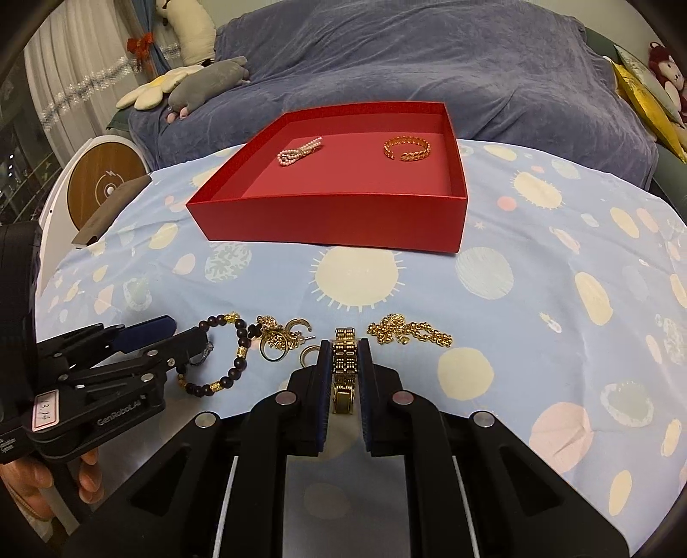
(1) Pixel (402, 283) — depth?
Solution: 18.2 cm
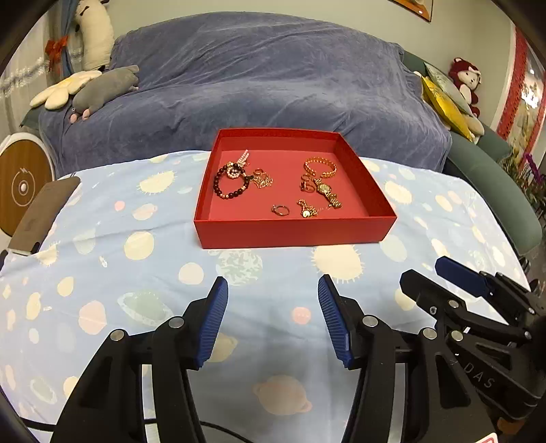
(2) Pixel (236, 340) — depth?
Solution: 18.0 cm
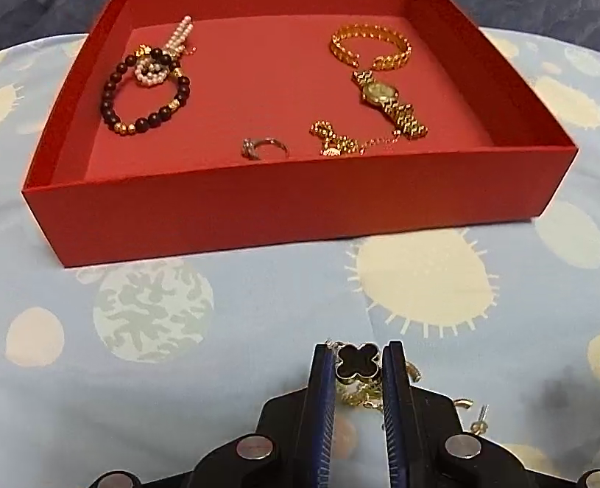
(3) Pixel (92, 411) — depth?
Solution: 15.2 cm
